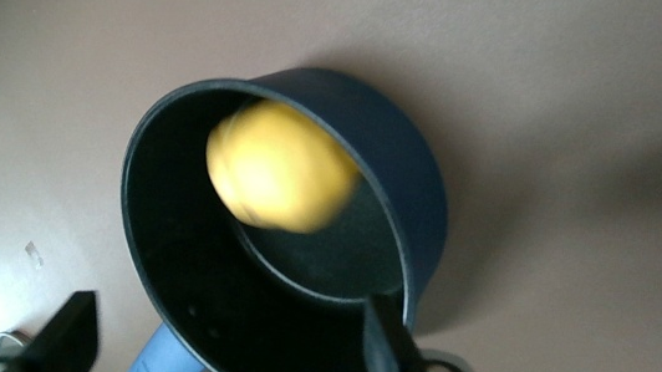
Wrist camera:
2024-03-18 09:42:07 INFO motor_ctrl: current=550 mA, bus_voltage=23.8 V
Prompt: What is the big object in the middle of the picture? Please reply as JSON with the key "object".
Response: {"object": "dark blue pot"}

Prompt: Which direction, left or right, aligns the end effector with the pot located at <403, 173>?
Response: right

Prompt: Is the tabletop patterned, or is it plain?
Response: mostly plain

Prompt: Vertical misalignment, gripper frame, to the point located at <281, 168>: how much and which way? [meters]
Response: up 0.033 metres

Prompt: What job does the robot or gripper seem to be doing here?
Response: moving a yellow object into or out of a pot

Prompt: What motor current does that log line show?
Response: 550 mA

